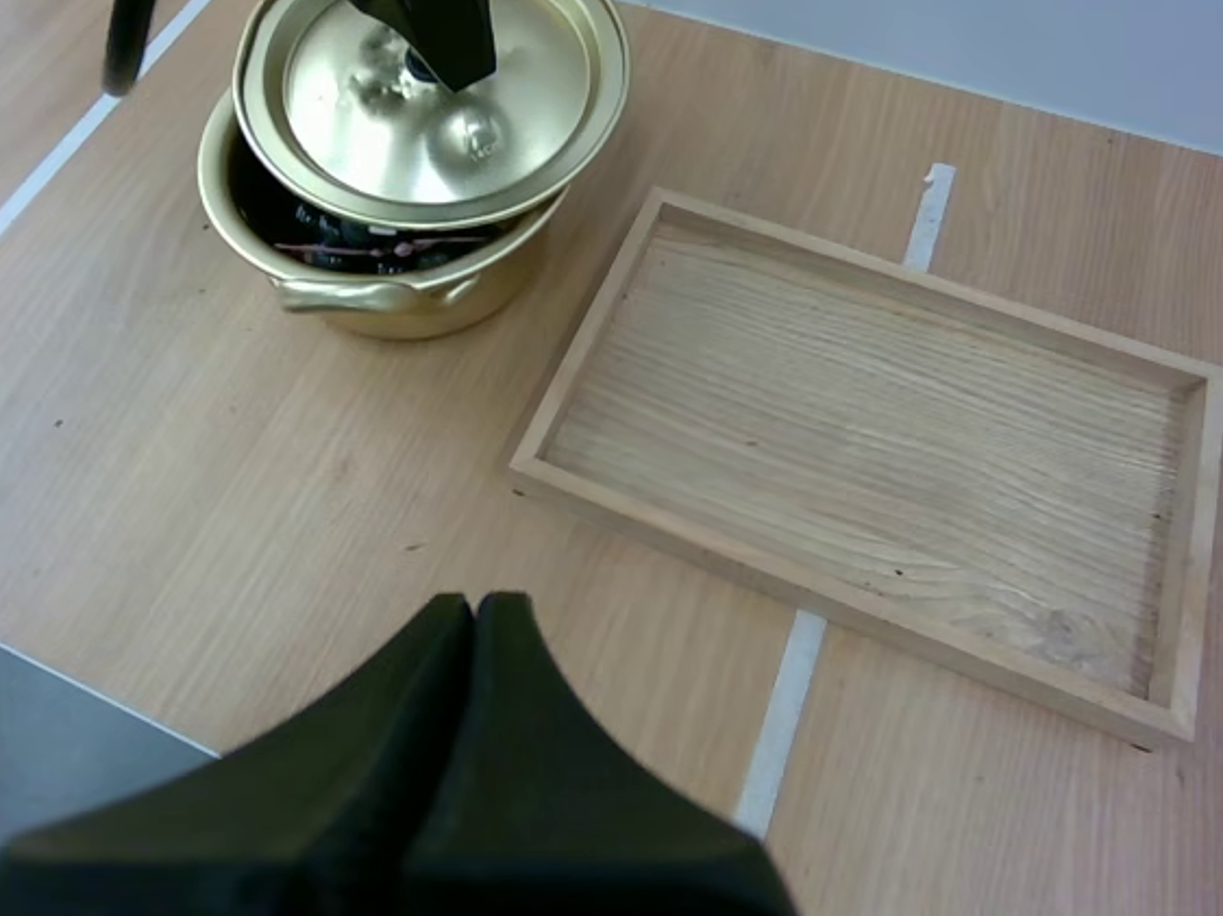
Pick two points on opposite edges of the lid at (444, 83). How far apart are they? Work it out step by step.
True span ~ 16.0 cm
Opposite edges: (238, 108), (627, 61)
Span in pixels = sqrt((627 - 238)**2 + (108 - 61)**2) = 392 px
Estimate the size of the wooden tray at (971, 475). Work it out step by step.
True span ~ 26.1 cm
Opposite edges: (586, 317), (1208, 568)
Span in pixels = sqrt((1208 - 586)**2 + (568 - 317)**2) = 671 px
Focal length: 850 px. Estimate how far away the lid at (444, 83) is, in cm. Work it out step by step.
Distance = focal length * true span / span in pixels = 850 * 16.0 / 392 = 34.7 cm
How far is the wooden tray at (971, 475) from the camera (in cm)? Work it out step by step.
Distance = focal length * true span / span in pixels = 850 * 26.1 / 671 = 33.1 cm
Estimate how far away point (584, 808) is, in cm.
6.1
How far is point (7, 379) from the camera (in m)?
0.394
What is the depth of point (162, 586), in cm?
34.6
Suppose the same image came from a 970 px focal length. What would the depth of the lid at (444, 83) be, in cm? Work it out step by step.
Distance = focal length * true span / span in pixels = 970 * 16.0 / 392 = 39.6 cm
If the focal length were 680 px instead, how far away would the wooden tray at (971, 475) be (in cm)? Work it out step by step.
Distance = focal length * true span / span in pixels = 680 * 26.1 / 671 = 26.5 cm
